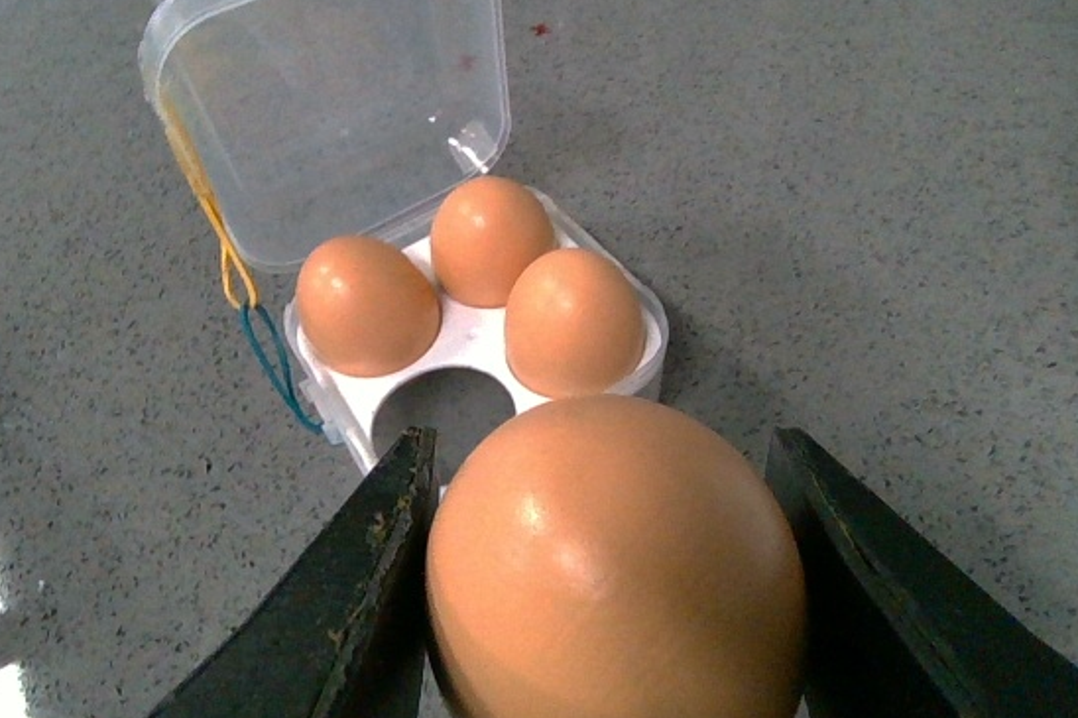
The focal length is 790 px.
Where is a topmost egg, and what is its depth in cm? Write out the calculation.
Pixel: (492, 229)
Endpoints: (442, 288), (528, 190)
Apparent size = √((528 − 442)² + (288 − 190)²) = 130 px
Physical size ≈ 4.1 cm
Distance = focal length × physical size / apparent size = 790 × 4.1 / 130 = 24.9 cm
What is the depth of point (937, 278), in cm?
26.9
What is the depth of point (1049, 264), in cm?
26.6
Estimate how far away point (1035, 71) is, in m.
0.34
